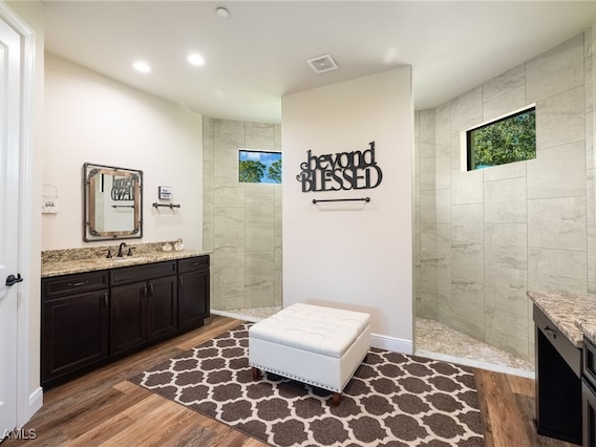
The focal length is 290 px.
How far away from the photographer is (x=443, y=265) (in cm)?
378

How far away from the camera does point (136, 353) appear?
2873 mm

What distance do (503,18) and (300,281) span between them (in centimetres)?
297

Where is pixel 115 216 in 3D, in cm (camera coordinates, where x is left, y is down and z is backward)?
(201, -7, -320)

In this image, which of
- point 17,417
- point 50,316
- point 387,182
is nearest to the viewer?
point 17,417

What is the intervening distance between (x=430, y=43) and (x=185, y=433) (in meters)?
3.45

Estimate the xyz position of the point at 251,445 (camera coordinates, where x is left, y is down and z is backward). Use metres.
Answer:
(0.27, 1.30, -1.70)

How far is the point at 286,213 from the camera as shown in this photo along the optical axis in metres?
3.51

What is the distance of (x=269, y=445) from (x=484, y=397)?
162 cm

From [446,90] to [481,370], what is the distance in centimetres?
297

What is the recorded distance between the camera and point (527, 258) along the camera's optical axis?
2.79m

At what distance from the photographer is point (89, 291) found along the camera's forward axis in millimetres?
2447

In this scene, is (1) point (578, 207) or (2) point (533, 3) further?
(1) point (578, 207)

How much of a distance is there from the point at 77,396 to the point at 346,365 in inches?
79.4

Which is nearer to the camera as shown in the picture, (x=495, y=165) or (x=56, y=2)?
(x=56, y=2)

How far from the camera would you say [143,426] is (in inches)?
73.1

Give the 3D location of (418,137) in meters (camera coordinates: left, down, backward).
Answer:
(-1.65, -1.18, -3.97)

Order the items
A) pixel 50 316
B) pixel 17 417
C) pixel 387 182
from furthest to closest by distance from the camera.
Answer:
1. pixel 387 182
2. pixel 50 316
3. pixel 17 417

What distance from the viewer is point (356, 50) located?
102 inches

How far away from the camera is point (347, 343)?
2110mm

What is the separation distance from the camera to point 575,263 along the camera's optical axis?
2416 mm

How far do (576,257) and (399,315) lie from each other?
1.55m
